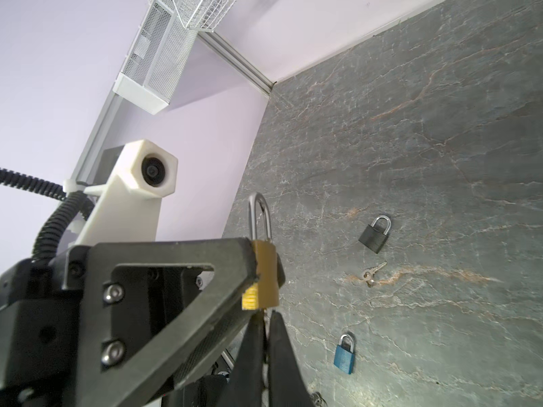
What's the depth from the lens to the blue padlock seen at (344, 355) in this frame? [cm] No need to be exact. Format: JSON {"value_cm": 33}
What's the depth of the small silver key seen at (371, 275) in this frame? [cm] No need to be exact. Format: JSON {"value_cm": 33}
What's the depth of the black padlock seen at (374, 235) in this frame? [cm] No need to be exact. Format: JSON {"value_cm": 34}
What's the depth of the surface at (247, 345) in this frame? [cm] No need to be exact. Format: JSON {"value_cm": 8}
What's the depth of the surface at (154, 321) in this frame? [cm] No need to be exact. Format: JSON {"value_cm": 11}
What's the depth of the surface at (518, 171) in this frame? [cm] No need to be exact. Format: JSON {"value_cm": 26}
